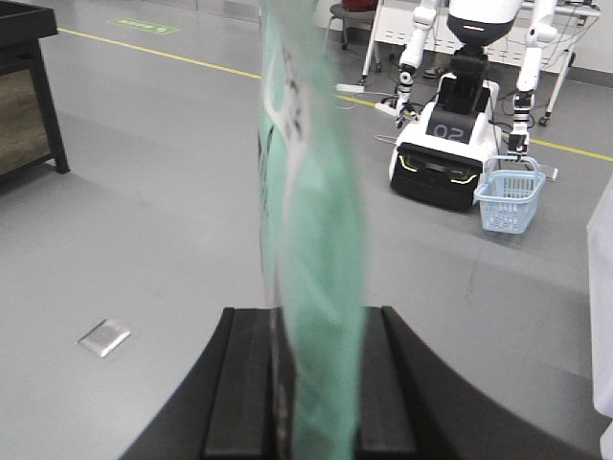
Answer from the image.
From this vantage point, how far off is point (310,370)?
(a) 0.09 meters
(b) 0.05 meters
a
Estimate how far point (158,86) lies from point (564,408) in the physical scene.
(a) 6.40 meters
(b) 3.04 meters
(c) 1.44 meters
b
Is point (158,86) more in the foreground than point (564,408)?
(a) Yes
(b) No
b
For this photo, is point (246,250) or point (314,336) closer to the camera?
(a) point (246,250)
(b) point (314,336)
b
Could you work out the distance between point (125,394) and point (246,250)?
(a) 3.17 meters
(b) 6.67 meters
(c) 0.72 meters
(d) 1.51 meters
c
